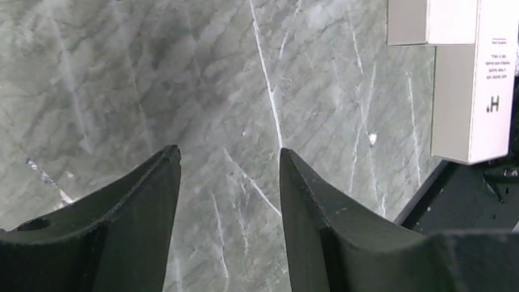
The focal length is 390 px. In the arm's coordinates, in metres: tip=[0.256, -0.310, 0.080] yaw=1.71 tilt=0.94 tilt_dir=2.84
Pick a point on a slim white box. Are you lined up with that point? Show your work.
Slim white box: at (475, 75)
Going straight down, the gripper lands at: (169, 136)
Gap right in the picture ≈ 0.222 m
Gap up in the picture ≈ 0.038 m
Picture right, in the arm's axes = (cos(yaw), sin(yaw)) = (cos(1.71), sin(1.71)) = (-0.139, 0.990)
Picture up, in the arm's axes = (-sin(yaw), cos(yaw)) = (-0.990, -0.139)
Move = gap right × picture right + gap up × picture up = 0.222 × (-0.139, 0.990) + 0.038 × (-0.990, -0.139) = (-0.068, 0.214) m
New position = tip + move = (0.256, -0.310) + (-0.068, 0.214) = (0.188, -0.096) m
Length of the move = √((-0.068)² + 0.214²) = 0.225 m
Lined up (within 0.02 m)? 0.225 ≥ 0.02, so no
